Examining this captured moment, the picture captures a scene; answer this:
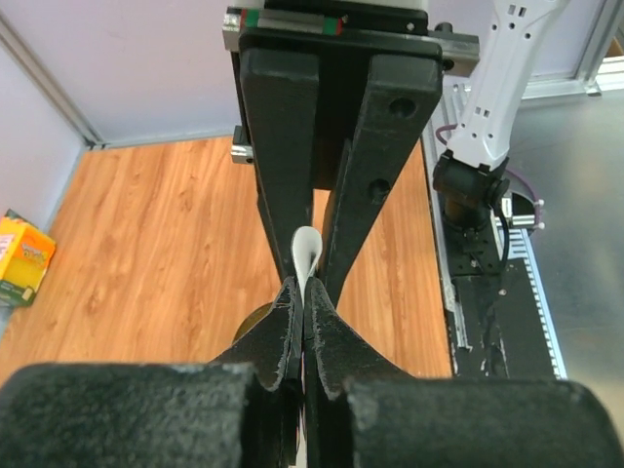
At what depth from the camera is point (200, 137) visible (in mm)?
881

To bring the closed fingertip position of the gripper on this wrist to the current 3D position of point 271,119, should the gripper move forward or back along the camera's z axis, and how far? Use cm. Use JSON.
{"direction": "back", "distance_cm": 2.0}

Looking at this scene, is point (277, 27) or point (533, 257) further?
point (533, 257)

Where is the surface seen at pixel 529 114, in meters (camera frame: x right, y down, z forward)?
(0.386, -0.212, 0.748)

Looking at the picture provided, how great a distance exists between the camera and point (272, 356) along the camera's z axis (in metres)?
0.081

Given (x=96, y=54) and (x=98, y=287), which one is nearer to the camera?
(x=98, y=287)

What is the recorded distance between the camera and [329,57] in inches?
4.90

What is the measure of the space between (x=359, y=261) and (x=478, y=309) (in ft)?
0.593

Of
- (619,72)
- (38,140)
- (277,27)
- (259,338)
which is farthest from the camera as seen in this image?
(38,140)

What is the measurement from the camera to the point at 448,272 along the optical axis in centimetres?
61.0

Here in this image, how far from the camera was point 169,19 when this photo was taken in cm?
72.9

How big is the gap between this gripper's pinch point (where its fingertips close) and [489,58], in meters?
0.414

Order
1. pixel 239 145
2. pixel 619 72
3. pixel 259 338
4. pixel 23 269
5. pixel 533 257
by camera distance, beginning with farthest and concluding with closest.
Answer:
pixel 619 72
pixel 23 269
pixel 533 257
pixel 239 145
pixel 259 338

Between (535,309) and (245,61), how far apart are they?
1.828ft

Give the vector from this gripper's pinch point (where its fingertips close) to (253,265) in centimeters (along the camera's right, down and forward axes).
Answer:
(-9.2, 3.2, 52.9)

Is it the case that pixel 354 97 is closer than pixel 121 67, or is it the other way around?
pixel 354 97

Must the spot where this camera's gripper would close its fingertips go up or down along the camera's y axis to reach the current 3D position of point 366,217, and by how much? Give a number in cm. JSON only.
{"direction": "up", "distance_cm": 2.5}

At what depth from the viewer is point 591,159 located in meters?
0.675

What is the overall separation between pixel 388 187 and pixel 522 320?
19.32 inches

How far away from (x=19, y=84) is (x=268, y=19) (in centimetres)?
88.4

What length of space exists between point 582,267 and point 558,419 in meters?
0.652

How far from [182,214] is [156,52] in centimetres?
30.8

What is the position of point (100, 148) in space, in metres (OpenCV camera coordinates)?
(-0.472, -0.191, 0.934)

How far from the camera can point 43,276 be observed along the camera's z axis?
2.419 ft

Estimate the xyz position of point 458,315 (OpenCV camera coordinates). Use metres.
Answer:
(0.199, 0.111, 0.572)

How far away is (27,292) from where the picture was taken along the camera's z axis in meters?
0.699

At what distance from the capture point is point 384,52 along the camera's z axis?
0.404 ft
